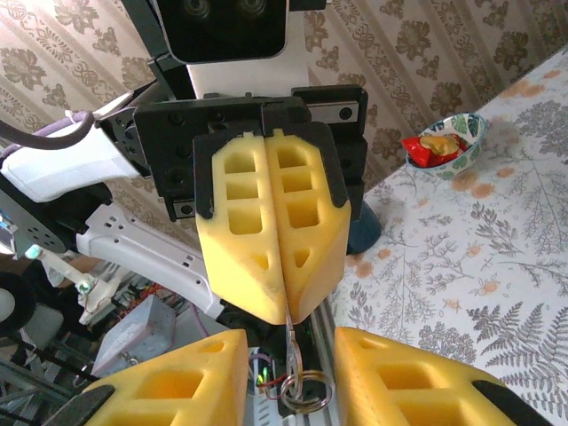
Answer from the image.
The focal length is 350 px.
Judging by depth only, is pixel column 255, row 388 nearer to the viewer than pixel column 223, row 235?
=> No
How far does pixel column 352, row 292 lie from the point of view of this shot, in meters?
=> The camera is separated from pixel column 352, row 292 by 0.521 metres.
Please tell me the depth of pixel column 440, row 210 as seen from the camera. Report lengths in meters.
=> The camera is separated from pixel column 440, row 210 by 0.514 metres.
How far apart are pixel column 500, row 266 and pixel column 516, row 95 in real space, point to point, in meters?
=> Measured in 3D, the distance from pixel column 500, row 266 to pixel column 516, row 95 is 0.352 metres.
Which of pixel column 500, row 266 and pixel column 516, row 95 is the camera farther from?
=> Between pixel column 516, row 95 and pixel column 500, row 266, the one that lies farther from the camera is pixel column 516, row 95.
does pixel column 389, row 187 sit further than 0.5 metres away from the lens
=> Yes
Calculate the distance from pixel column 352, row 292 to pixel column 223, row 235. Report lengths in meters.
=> Going straight from pixel column 352, row 292 to pixel column 223, row 235 covers 0.447 metres.
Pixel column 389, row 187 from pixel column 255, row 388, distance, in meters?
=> The straight-line distance between pixel column 389, row 187 and pixel column 255, row 388 is 0.409 metres.
